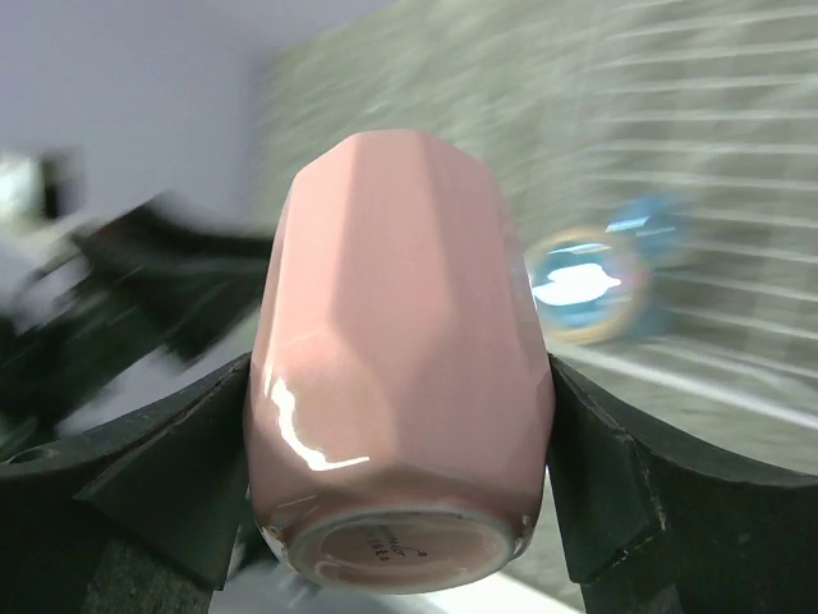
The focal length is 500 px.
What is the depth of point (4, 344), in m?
0.299
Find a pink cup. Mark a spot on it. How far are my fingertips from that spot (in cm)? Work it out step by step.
Where the fingertips would meet: pixel (400, 366), depth ≈ 14.9 cm
Pink cup: pixel (395, 370), depth ≈ 10.0 cm
Ahead = object depth − fingertip depth = 10.0 − 14.9 = -4.9 cm
Right of the fingertips ≈ 0.1 cm
Down from the fingertips ≈ -0.5 cm
Straight-line distance = √(ahead² + right² + down²) = √((-4.9)² + 0.1² + (-0.5)²) = 4.9 cm
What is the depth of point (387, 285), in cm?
11.1
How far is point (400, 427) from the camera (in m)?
0.094
